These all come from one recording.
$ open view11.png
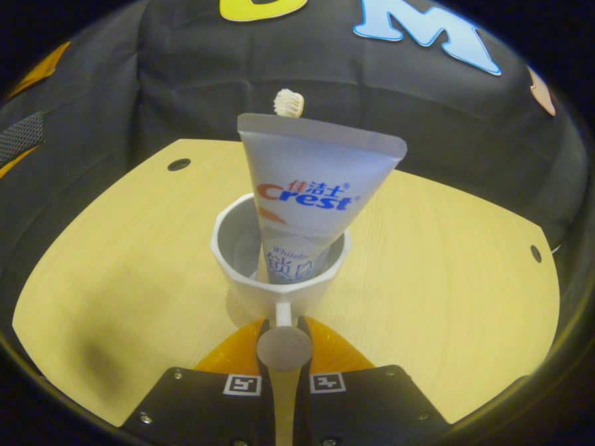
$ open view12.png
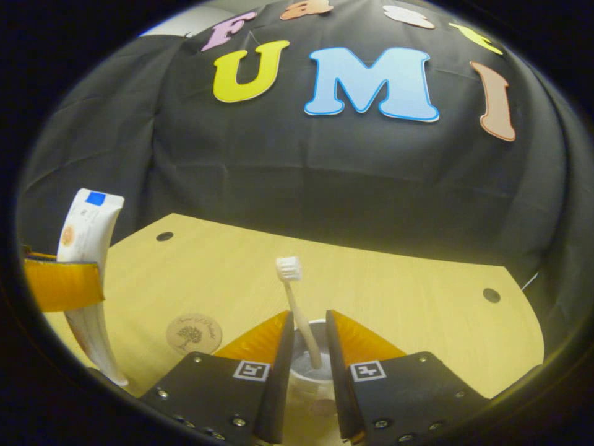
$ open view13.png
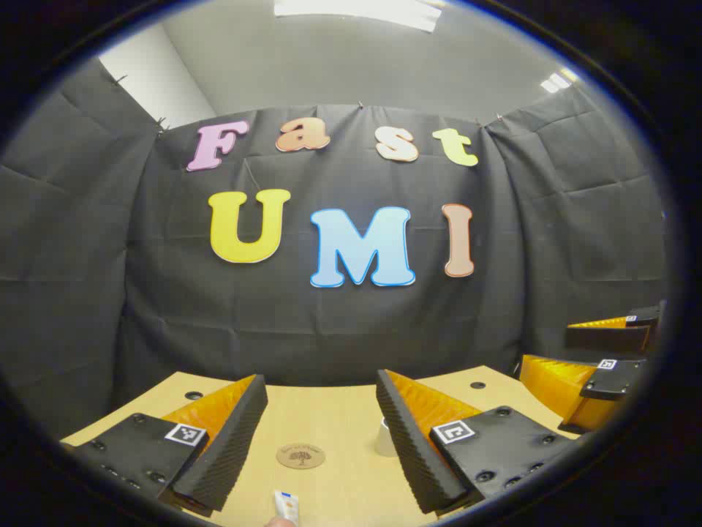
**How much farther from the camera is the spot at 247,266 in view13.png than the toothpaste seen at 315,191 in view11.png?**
0.817 metres

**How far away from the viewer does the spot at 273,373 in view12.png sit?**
0.064 metres

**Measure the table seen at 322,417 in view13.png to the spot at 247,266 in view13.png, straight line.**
0.698 metres

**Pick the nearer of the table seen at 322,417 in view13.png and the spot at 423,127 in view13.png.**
the table seen at 322,417 in view13.png

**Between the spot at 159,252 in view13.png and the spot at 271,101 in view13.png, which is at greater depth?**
the spot at 271,101 in view13.png

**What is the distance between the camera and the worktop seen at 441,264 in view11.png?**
0.239 metres

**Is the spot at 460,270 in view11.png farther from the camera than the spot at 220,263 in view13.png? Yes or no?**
no

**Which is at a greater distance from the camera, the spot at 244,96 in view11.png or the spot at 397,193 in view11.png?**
the spot at 244,96 in view11.png

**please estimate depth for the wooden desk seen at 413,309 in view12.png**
0.263 metres

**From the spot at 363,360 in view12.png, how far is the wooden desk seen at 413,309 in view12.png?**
0.266 metres

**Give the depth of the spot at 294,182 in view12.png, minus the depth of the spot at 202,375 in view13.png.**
-0.235 metres

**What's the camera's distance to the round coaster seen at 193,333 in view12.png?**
0.220 metres

